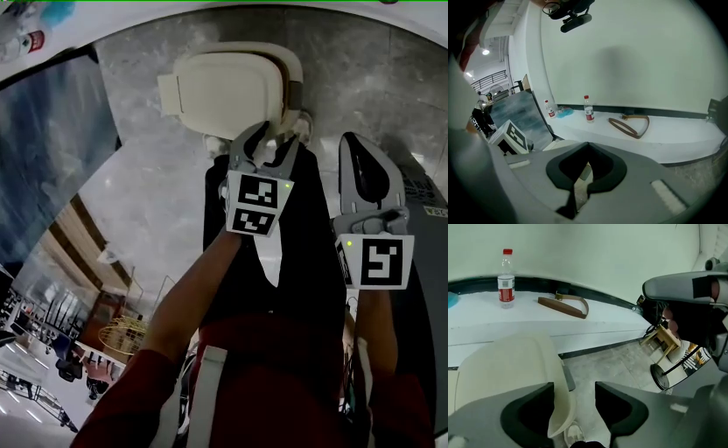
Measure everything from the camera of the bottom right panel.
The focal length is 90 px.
please estimate depth for the brown strap at (565, 306)
Give it in cm. Return JSON. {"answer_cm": 42.0}
How much distance separates the camera from the white ledge at (530, 316) in cm? Return JSON. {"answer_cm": 30.8}
distance camera the point at (536, 298)
Give it in cm. Return JSON. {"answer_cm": 41.6}
the point at (605, 377) further from lens than the point at (497, 337)
Return JSON. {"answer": true}
Need to know the nearer one: the point at (564, 294) or the point at (647, 364). Return JSON. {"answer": "point at (564, 294)"}
I need to know: is the point at (560, 331) over 60 centimeters from the camera? Return JSON. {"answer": false}
